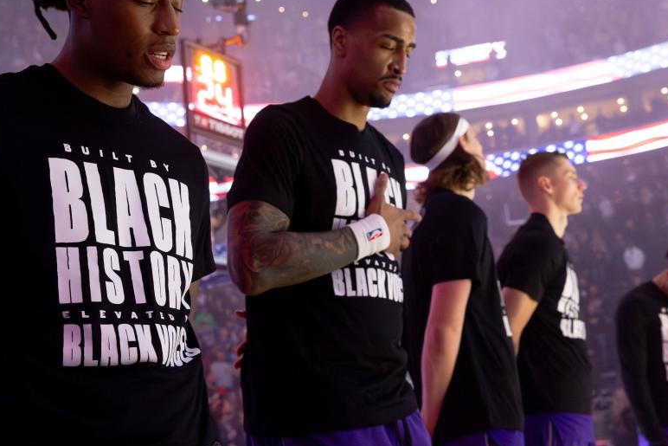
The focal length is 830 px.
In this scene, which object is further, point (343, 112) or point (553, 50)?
point (553, 50)

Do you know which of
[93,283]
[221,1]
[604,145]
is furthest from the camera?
[604,145]

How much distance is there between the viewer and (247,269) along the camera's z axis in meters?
2.15

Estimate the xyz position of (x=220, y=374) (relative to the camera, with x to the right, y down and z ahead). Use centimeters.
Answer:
(-187, 248, 1361)

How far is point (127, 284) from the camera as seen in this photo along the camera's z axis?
1528 millimetres

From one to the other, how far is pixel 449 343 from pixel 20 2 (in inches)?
918

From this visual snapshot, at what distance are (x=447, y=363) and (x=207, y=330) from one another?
13.4 m

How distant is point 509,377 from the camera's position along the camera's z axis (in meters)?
3.14

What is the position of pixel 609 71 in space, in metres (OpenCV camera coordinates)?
(7.76, -4.26, 23.43)

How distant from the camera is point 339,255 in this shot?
2.17 metres

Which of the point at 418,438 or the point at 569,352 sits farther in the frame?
the point at 569,352

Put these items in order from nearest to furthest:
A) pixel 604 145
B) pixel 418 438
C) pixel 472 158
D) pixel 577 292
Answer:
pixel 418 438
pixel 472 158
pixel 577 292
pixel 604 145

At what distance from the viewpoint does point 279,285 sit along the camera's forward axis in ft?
7.03

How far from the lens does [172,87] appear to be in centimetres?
2414

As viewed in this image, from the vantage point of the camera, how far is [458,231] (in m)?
3.15

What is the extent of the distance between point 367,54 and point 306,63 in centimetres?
2482

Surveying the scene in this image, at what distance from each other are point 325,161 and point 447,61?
82.5ft

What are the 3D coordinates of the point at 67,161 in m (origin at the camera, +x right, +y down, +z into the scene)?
(-0.49, -0.11, 1.53)

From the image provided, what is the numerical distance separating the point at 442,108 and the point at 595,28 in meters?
5.12

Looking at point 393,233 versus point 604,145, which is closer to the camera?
point 393,233

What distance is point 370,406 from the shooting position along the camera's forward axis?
216 cm

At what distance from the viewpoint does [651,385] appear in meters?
5.24

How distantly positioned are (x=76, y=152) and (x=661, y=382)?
456cm
